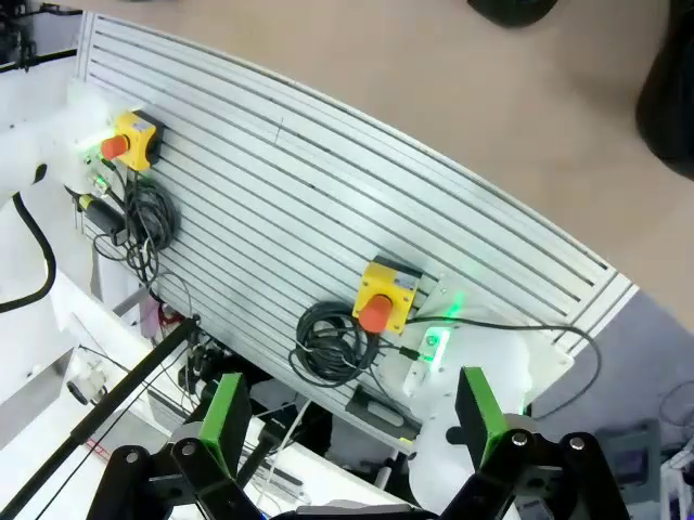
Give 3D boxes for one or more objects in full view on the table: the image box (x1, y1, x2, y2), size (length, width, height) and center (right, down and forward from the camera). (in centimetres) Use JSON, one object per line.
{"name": "yellow emergency stop box", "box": [352, 256, 423, 334], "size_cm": [7.2, 7.2, 6.0], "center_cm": [5.7, 4.0, 53.4]}
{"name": "yellow emergency stop box", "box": [115, 112, 164, 171], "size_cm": [7.8, 7.2, 5.3], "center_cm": [-34.2, -19.7, 56.0]}

